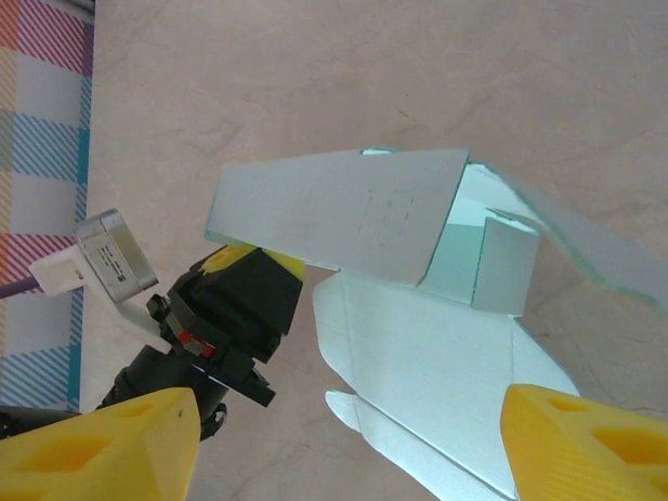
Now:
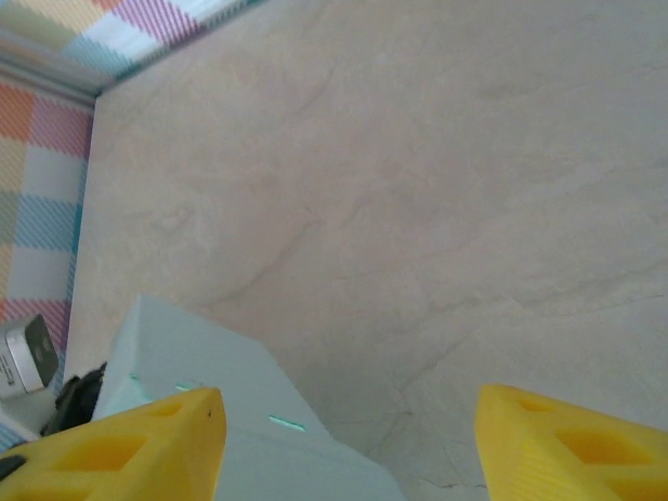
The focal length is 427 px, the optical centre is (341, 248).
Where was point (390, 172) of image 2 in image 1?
[518, 63]
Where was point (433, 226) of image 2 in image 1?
[580, 123]
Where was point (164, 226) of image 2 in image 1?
[202, 145]
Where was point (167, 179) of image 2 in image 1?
[203, 89]
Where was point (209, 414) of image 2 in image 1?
on the gripper
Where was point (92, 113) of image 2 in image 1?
[91, 18]
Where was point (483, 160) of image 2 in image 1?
[654, 40]
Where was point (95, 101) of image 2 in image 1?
[95, 3]
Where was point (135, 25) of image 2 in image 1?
out of view
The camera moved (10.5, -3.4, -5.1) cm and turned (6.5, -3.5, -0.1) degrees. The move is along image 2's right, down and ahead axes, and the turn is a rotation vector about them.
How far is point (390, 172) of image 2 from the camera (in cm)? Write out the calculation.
Match in image 1: (518, 63)
Lens distortion: small
Without the rotation = (518, 63) rotated by (-6.5, 3.5, 0.1) degrees = (542, 114)
Disparity in x = 542 - 390 = 152 px
Pixels from centre = 542 - 341 = 201 px
Depth = (focal length × move right - pixels from centre × move ahead) / disparity = (427 × 10.5 - 201 × (-5.1)) / 152 = (4483.5 - (-1025.1)) / 152 = 5508.6 / 152 = 36.2 cm
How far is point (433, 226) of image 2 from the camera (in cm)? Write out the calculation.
Match in image 1: (580, 123)
Lens distortion: small
Without the rotation = (580, 123) rotated by (-6.5, 3.5, 0.1) degrees = (609, 171)
Disparity in x = 609 - 433 = 176 px
Pixels from centre = 609 - 341 = 268 px
Depth = (focal length × move right - pixels from centre × move ahead) / disparity = (427 × 10.5 - 268 × (-5.1)) / 176 = (4483.5 - (-1366.8)) / 176 = 5850.3 / 176 = 33.2 cm
